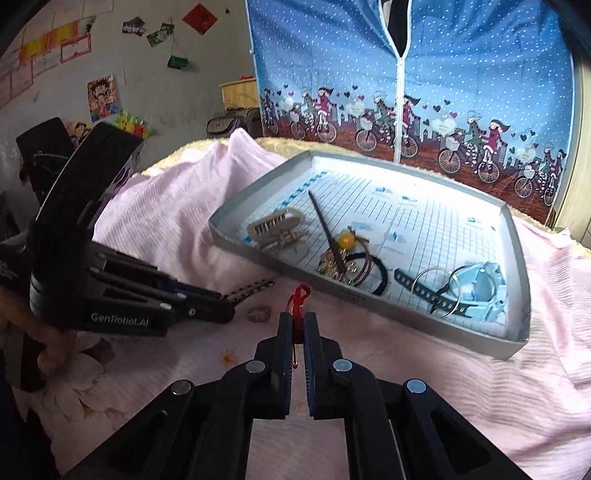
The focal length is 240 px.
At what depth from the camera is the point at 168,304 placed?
12.8cm

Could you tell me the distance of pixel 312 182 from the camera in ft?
1.208

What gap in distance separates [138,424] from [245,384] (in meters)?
0.036

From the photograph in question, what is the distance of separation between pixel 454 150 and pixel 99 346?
1065 millimetres

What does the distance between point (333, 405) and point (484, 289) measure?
0.594ft

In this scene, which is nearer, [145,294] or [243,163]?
[145,294]

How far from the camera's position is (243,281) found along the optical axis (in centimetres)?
23.0

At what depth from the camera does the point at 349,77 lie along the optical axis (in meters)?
0.812

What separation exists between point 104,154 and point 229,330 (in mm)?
151

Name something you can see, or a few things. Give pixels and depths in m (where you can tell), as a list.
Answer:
- red beaded cord (298,299)
- poster-covered wall (106,66)
- blue bicycle-print wardrobe cover (409,85): 0.693 m

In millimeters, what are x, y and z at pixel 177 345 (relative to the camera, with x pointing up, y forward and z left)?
(-76, 147, 86)

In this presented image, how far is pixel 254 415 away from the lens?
0.057m

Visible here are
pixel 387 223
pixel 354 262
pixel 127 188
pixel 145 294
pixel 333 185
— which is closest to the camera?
pixel 145 294

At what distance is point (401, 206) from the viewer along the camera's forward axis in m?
0.304

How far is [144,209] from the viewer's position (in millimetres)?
310

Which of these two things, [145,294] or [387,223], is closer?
[145,294]

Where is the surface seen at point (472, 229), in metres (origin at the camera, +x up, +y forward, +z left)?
(0.019, 0.256, -0.236)

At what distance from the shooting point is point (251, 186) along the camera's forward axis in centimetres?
32.5
